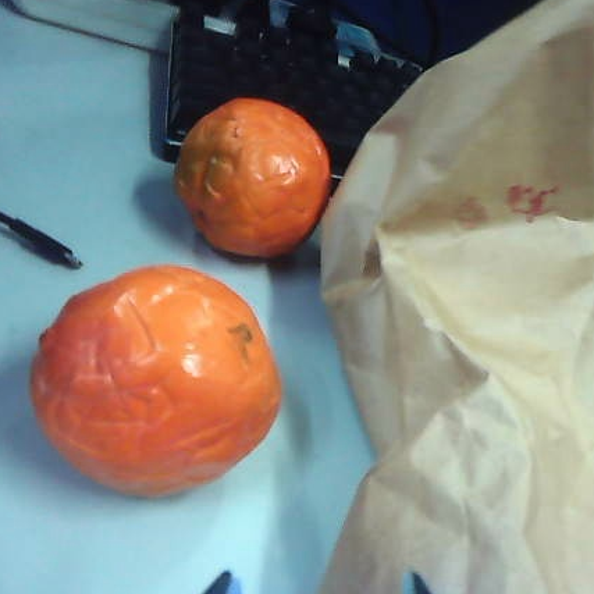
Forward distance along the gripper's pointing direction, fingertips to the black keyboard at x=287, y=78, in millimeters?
approximately 376 millimeters
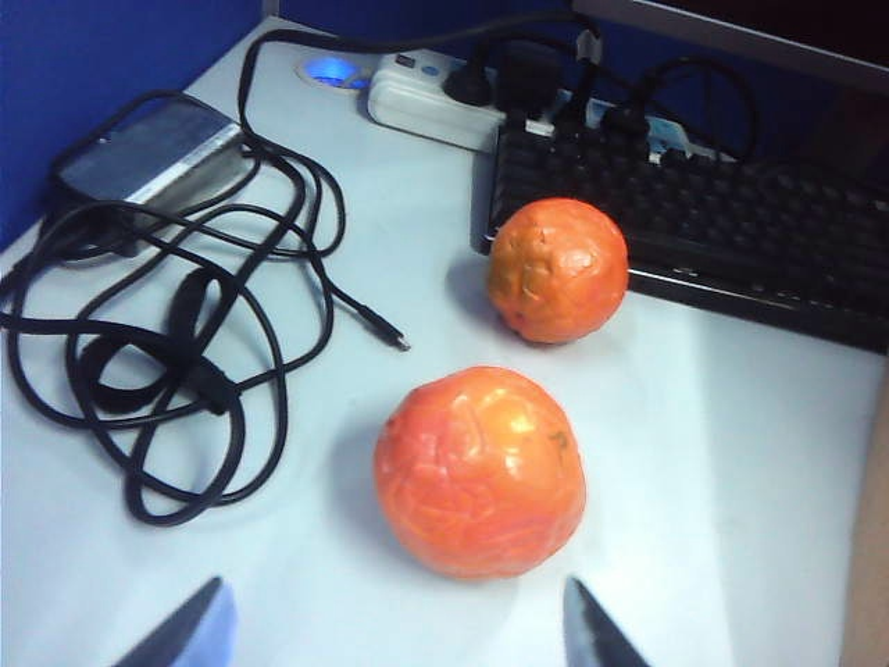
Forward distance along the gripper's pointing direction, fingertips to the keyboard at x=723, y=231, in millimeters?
approximately 336 millimeters
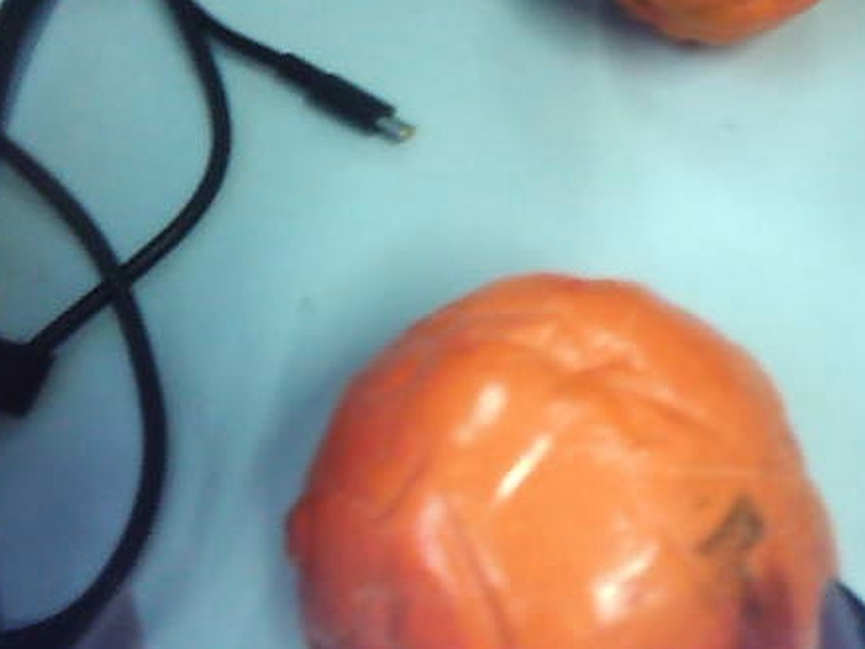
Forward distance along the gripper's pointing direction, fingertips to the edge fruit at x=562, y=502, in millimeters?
approximately 11 millimeters
